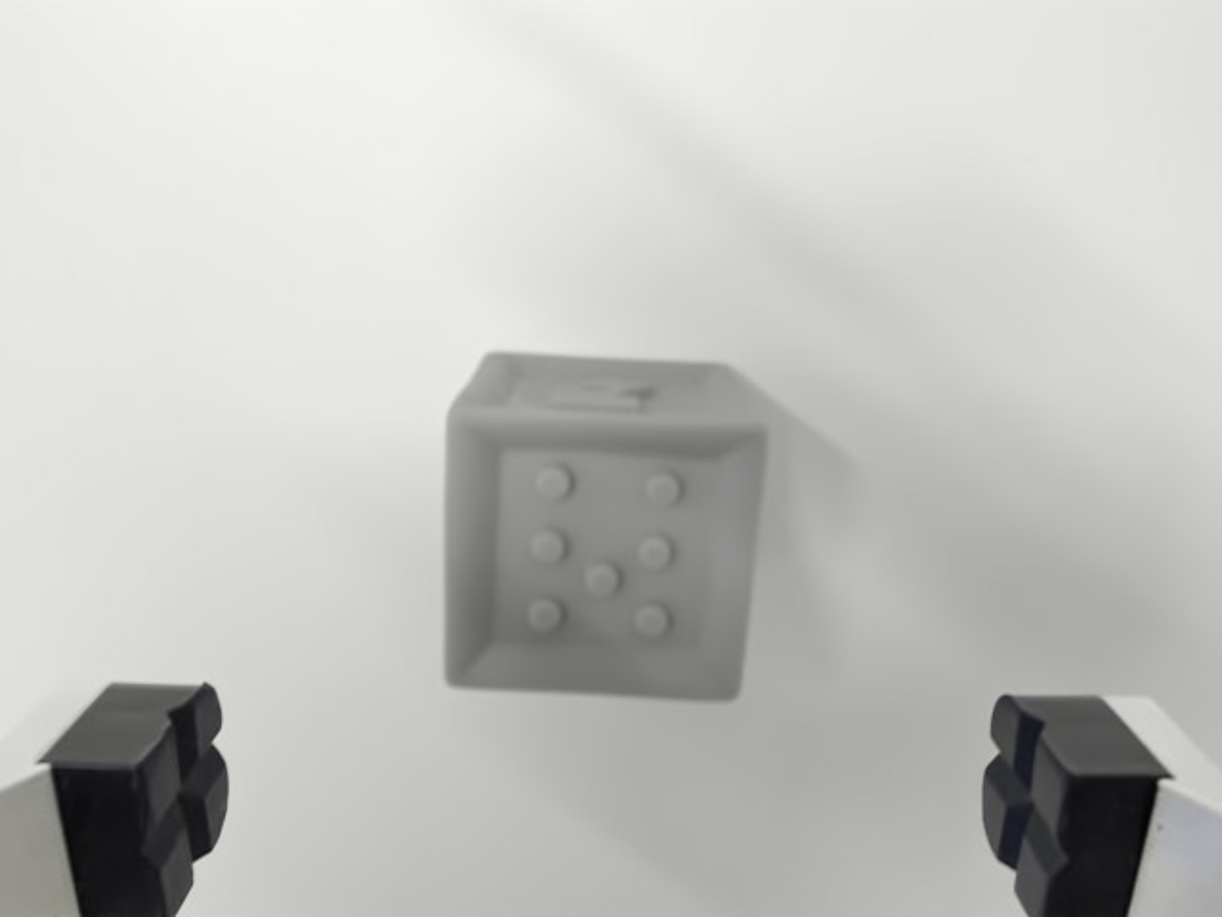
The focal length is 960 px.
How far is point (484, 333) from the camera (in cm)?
21.0
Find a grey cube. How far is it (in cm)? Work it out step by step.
Location: (604, 478)
Edges: (446, 517), (755, 534)
Apparent size = √((755 - 446)² + (534 - 517)²) = 309 px
True size ≈ 5.4 cm
Distance from the camera = focal length · true size / apparent size = 960 · 5.4 / 309 = 16.8 cm
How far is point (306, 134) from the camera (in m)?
0.198
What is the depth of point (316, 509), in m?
0.222
